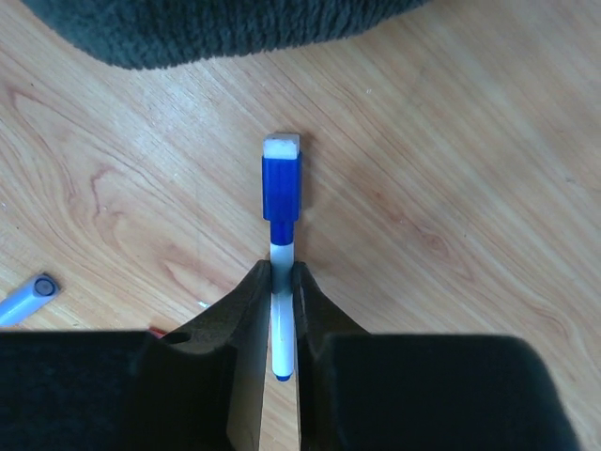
the surface at <104, 264> further than 30 centimeters from cam
Format: JSON
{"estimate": false}

the short blue plastic cap located at <283, 188> further than 7 centimeters from cam
Format: JSON
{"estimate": true}

the wooden desk located at <451, 188> further than 9.7 centimeters from cam
Format: JSON
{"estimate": true}

the surface at <465, 280> further than 9 centimeters from cam
Format: JSON
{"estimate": true}

the thin white marker barrel located at <277, 250> further than 30 centimeters from cam
Format: JSON
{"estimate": false}

the surface at <177, 107> further than 30 centimeters from cam
Format: JSON
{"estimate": false}

